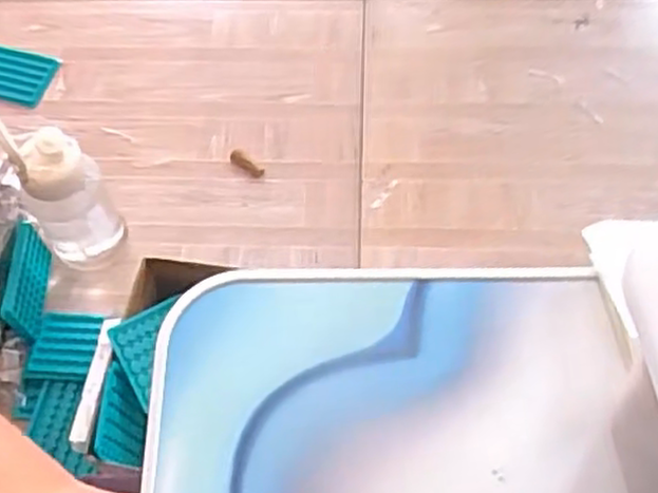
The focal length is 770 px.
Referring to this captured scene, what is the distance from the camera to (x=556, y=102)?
1.072 metres

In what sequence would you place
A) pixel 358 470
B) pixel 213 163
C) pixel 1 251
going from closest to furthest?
1. pixel 358 470
2. pixel 1 251
3. pixel 213 163

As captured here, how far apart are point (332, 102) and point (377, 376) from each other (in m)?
0.775

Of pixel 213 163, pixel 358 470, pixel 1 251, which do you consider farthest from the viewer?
pixel 213 163

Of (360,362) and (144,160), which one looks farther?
(144,160)

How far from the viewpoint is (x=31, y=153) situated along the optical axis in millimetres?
795

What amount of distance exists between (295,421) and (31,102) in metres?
0.919

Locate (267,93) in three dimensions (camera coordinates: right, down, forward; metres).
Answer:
(-0.086, -0.213, 1.073)

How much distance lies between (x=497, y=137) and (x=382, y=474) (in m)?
0.790

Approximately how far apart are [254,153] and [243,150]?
15 mm

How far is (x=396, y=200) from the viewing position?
1004mm

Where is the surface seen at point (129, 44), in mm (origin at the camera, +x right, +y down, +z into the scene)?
(-294, -296, 1129)

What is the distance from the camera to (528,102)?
1074 millimetres

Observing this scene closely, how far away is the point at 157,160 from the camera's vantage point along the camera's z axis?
1025 mm

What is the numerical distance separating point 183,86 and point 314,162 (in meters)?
0.220

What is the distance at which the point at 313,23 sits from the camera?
1.147 meters

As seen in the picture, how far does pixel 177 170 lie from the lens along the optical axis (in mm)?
1020

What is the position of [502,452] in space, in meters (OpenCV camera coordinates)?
(0.073, 0.087, 0.322)

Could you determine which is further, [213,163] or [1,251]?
[213,163]

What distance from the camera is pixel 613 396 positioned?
12.92 inches

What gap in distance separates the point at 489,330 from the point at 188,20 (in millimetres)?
914

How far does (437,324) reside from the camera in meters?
0.351
